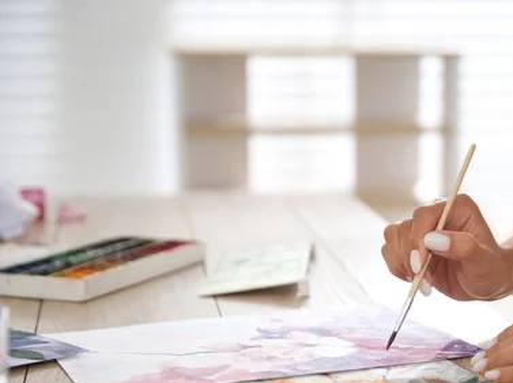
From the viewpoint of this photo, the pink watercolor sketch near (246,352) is 1.40 m away.
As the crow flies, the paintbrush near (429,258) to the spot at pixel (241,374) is 0.21 m.
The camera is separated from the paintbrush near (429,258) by 1.46 m.
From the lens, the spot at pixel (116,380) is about 1.32 m away.
